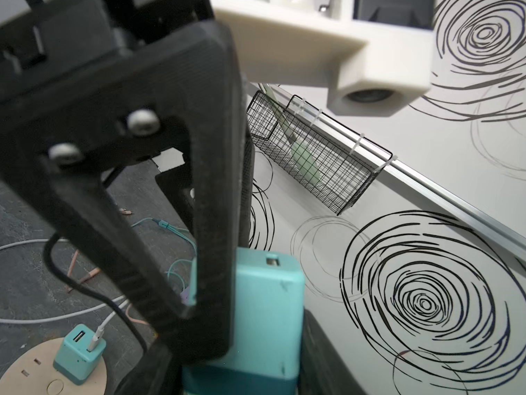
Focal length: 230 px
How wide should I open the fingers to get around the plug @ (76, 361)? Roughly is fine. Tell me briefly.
Measured across, the plug @ (76, 361) comes to 4 cm.
